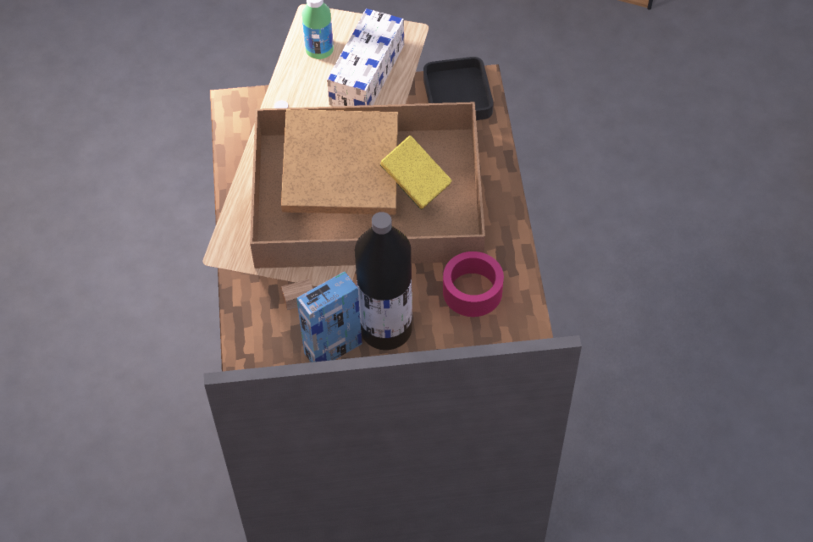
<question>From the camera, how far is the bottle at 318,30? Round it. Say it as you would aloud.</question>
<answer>two hundred fifty-eight centimetres</answer>
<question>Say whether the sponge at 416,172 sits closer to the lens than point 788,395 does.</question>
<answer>yes</answer>
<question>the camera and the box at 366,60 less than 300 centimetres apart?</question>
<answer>yes</answer>
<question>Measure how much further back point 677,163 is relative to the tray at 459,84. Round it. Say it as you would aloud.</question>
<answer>seventy-eight centimetres</answer>
